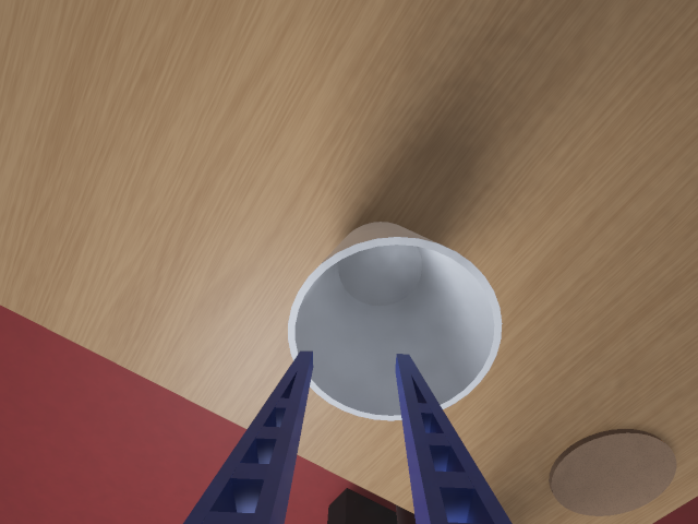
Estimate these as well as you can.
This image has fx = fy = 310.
Q: Can you tell how far the cup at (x=393, y=320) is from the camera?
Options: 14.2 inches | 7.9 inches
A: 7.9 inches
Q: hey which is further back, the point at (x=620, y=402) or the point at (x=220, y=114)
Options: the point at (x=620, y=402) | the point at (x=220, y=114)
A: the point at (x=620, y=402)
Q: Which sits further from the lens, the point at (x=207, y=78) or the coaster at (x=612, y=472)?
Options: the coaster at (x=612, y=472) | the point at (x=207, y=78)
A: the coaster at (x=612, y=472)
Q: Depth reading at the point at (x=639, y=411)?
Options: 9.7 inches | 14.5 inches | 21.7 inches | 6.5 inches
A: 9.7 inches
